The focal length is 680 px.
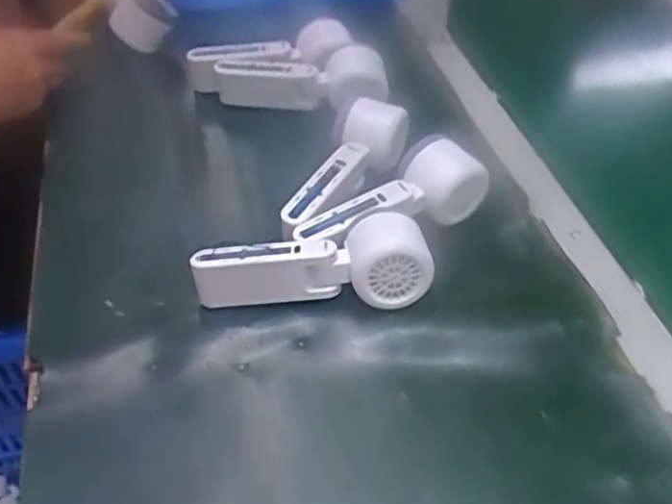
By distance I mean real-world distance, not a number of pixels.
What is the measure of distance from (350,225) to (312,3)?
41.4 cm

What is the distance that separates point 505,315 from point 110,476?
273mm

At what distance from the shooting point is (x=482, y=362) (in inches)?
17.37

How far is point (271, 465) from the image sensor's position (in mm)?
401

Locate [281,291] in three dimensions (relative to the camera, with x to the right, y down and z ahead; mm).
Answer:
(-38, 28, 471)

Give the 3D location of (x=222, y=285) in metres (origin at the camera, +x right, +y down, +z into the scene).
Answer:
(-0.078, 0.023, 0.467)

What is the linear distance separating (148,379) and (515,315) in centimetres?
25.0

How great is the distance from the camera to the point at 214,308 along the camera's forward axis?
47.7cm

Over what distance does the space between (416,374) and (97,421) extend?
0.20 metres

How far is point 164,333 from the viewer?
0.46m

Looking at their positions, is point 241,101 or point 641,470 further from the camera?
point 241,101

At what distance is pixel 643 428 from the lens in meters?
0.42

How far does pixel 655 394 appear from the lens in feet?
1.44

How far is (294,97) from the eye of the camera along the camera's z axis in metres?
0.61

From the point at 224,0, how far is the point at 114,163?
0.650 ft

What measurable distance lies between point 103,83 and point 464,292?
337 millimetres

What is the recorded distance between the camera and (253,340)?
1.513 feet

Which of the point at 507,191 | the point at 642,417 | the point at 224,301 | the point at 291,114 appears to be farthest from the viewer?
the point at 291,114

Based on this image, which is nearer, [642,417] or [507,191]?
[642,417]

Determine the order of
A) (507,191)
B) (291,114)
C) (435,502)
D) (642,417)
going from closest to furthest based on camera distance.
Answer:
(435,502) < (642,417) < (507,191) < (291,114)

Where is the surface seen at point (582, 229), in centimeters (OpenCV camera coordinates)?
(19.9, -1.8, 55.5)

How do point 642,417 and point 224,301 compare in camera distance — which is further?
point 224,301

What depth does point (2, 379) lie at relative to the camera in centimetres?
85.4
